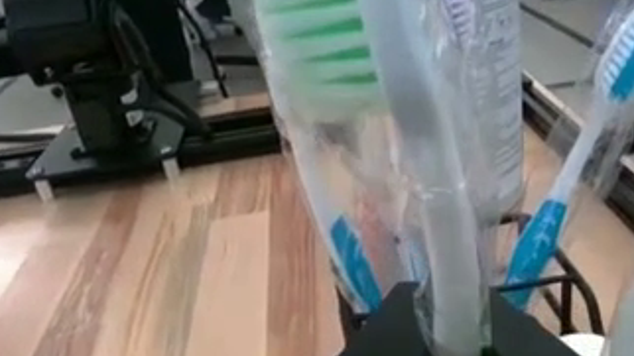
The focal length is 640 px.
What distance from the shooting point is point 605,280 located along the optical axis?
1.106ft

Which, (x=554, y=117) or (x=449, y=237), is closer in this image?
(x=449, y=237)

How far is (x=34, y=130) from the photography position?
71.4 centimetres

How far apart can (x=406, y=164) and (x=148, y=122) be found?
0.548 metres

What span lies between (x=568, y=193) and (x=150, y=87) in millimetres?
464

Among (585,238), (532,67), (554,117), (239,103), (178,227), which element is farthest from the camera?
(532,67)

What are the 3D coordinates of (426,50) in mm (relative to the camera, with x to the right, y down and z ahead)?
(12, -14, 71)

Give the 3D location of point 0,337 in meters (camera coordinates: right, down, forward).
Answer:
(-0.183, 0.093, 0.388)

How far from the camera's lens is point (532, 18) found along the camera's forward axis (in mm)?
3888

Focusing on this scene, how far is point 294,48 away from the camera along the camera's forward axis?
7.8 cm

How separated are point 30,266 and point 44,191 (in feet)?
0.358

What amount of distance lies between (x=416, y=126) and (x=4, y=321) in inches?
15.58

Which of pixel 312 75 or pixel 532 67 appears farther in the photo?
pixel 532 67

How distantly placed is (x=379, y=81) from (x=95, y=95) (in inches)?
20.46

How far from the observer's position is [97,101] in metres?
0.556

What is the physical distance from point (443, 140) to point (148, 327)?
33.2cm

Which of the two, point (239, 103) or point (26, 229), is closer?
point (26, 229)

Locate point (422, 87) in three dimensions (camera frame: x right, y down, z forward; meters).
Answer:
(0.012, -0.010, 0.072)

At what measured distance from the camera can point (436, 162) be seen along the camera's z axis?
0.074 meters

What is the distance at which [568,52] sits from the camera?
10.729ft

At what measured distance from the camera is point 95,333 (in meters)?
0.376

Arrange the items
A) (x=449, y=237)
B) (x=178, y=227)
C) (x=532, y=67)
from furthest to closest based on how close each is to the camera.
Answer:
(x=532, y=67)
(x=178, y=227)
(x=449, y=237)

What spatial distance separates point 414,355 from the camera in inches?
2.95
